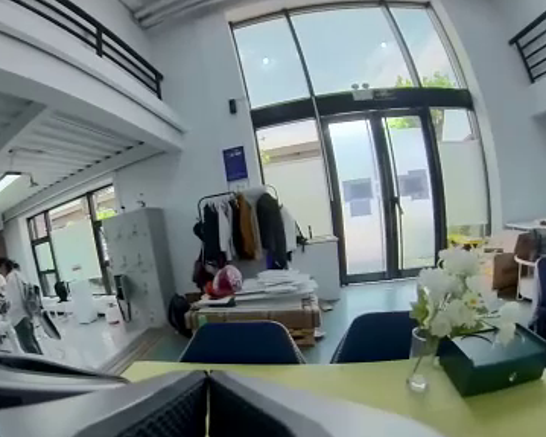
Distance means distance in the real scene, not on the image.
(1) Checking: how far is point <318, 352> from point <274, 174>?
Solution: roughly 2.47 meters
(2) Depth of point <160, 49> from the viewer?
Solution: roughly 3.22 meters
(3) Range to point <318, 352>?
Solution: roughly 1.79 meters
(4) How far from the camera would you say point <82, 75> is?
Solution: roughly 1.38 meters
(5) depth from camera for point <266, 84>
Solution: roughly 3.42 meters
